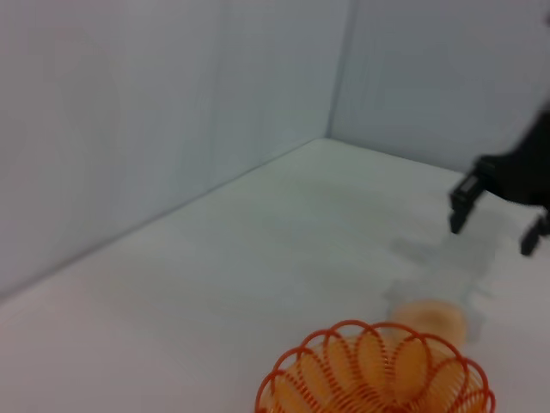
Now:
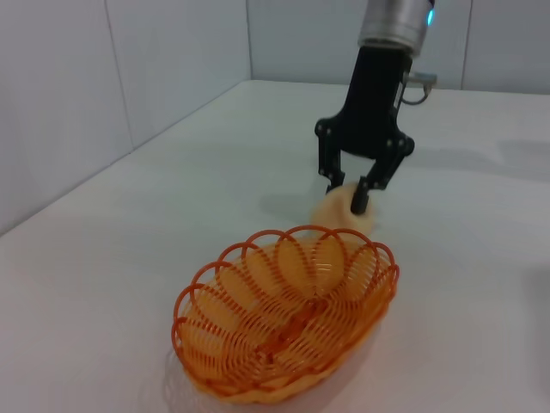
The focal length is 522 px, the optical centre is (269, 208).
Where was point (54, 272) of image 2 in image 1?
[122, 314]
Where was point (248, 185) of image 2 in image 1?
[321, 254]
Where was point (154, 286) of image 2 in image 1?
[221, 351]
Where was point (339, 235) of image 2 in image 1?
[426, 340]
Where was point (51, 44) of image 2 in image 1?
[159, 83]
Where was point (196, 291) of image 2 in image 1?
[277, 378]
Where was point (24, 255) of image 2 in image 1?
[94, 288]
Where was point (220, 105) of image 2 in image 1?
[293, 159]
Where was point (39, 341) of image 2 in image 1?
[102, 391]
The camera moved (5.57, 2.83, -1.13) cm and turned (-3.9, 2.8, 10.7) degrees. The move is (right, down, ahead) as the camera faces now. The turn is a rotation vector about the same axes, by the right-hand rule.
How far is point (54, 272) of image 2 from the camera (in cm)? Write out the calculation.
Match in image 1: (122, 314)
Lens distortion: small
Corrected for the turn = (122, 314) rotated by (3.9, -2.8, -10.7) degrees = (115, 307)
Parallax in x = 115 − 54 = 61 px
Pixels from centre = 115 − 269 = -154 px
Depth = (focal length × move right − pixels from centre × move ahead) ÷ parallax = (522 × 5.57 − (-154) × (-1.13)) ÷ 61 = (2907.54 − 174.02) ÷ 61 = 2733.52 ÷ 61 = 44.8 cm
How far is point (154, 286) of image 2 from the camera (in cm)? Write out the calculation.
Match in image 1: (221, 351)
Lens distortion: small
Corrected for the turn = (221, 351) rotated by (3.9, -2.8, -10.7) degrees = (220, 323)
Parallax in x = 220 − 154 = 66 px
Pixels from centre = 220 − 269 = -49 px
Depth = (focal length × move right − pixels from centre × move ahead) ÷ parallax = (522 × 5.57 − (-49) × (-1.13)) ÷ 66 = (2907.54 − 55.37) ÷ 66 = 2852.17 ÷ 66 = 43.2 cm
